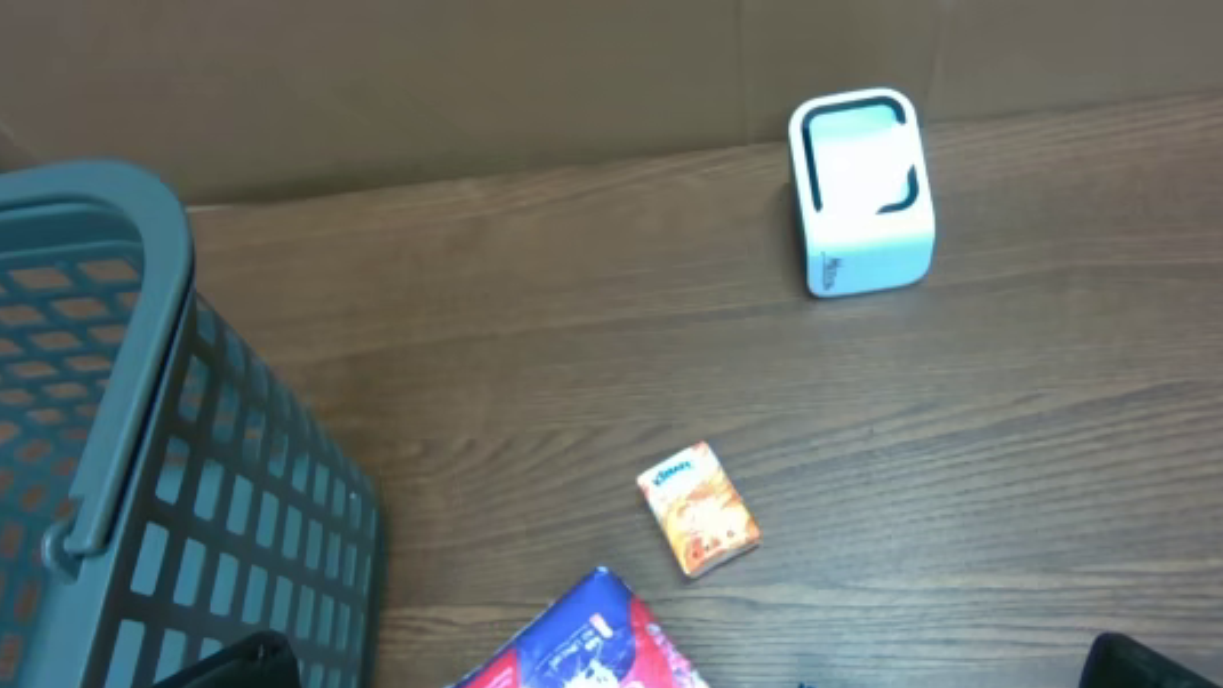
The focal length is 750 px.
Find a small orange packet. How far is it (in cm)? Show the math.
Position in the image: (696, 501)
Opposite edges: (672, 456), (725, 559)
Apparent size = sqrt((725 - 672)^2 + (559 - 456)^2) = 116 px
Real size ≈ 7.6 cm
Depth = focal length * real size / apparent size = 750 * 7.6 / 116 = 49.1 cm
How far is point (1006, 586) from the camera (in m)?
0.458
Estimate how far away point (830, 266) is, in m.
0.527
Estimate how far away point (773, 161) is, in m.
0.623
